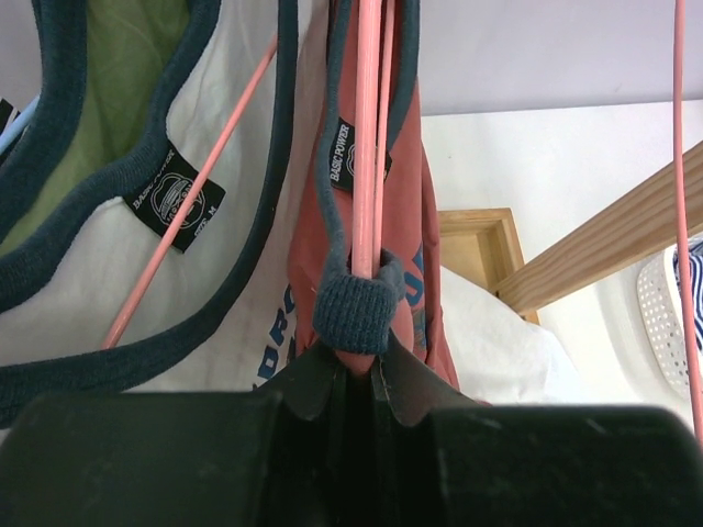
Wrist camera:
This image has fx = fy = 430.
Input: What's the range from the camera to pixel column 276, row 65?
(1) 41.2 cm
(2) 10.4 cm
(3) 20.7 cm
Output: (3) 20.7 cm
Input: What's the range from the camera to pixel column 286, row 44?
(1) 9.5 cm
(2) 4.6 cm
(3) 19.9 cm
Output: (3) 19.9 cm
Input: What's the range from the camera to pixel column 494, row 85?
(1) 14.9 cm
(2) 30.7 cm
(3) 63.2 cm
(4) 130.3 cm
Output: (3) 63.2 cm
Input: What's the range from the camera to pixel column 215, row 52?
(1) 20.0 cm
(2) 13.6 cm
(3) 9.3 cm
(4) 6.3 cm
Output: (1) 20.0 cm
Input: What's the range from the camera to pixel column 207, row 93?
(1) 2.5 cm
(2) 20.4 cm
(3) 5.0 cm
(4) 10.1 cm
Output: (2) 20.4 cm
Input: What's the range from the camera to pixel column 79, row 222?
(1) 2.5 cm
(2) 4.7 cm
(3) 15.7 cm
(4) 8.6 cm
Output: (3) 15.7 cm
